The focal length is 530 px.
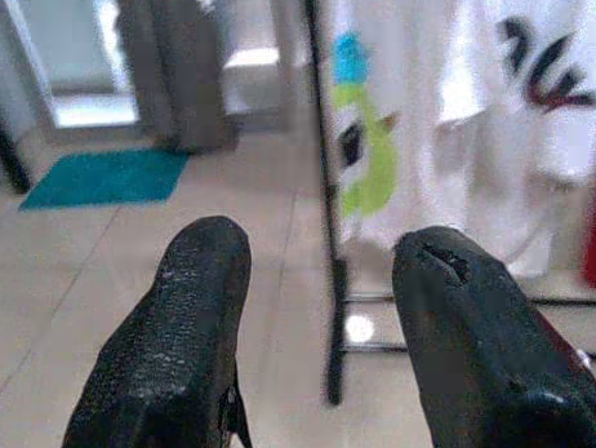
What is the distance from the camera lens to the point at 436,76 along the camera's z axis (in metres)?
0.687

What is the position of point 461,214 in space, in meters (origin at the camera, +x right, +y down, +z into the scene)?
(0.241, -0.013, 0.785)

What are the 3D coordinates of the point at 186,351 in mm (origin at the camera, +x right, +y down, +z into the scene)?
(-13, 15, 62)

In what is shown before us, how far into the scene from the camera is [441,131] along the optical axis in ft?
2.352

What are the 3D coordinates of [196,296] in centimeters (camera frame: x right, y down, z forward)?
(-1.4, 1.0, 7.0)

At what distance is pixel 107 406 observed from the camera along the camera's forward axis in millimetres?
57

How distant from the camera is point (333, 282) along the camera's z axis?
39.69 inches

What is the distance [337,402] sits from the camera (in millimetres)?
946

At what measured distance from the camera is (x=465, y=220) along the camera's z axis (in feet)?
2.650

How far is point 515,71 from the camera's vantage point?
0.670 m

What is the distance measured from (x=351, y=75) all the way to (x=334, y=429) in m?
0.590

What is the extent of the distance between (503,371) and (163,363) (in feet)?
0.130

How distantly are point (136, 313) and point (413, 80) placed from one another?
0.721m

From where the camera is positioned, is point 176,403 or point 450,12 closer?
point 176,403

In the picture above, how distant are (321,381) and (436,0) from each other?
0.672m

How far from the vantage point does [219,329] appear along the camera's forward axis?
0.223 ft

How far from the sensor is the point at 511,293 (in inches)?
2.90

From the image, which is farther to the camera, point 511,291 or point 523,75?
point 523,75

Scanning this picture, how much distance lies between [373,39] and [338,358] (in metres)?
0.568

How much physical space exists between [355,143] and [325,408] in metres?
0.466

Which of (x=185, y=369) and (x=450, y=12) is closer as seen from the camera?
(x=185, y=369)

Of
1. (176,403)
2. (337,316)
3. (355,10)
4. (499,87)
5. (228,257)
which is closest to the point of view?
(176,403)

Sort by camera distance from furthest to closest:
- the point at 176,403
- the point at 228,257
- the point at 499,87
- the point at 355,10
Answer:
the point at 355,10, the point at 499,87, the point at 228,257, the point at 176,403
